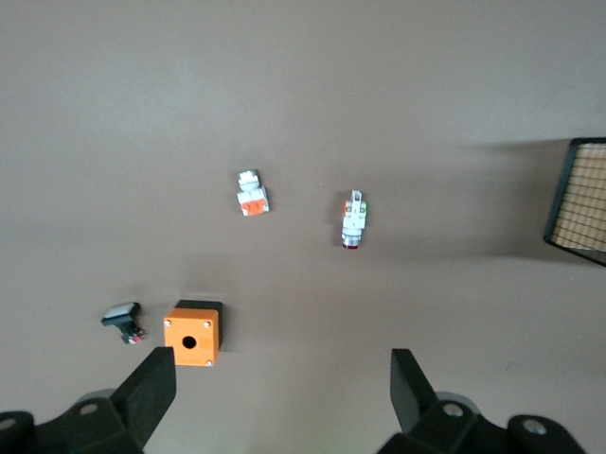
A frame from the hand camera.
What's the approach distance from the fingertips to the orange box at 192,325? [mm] Looks like 358 mm.
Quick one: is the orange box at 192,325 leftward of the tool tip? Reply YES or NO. YES.
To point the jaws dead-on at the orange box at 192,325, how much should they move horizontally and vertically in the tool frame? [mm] Go 155 mm to the left and 107 mm down.
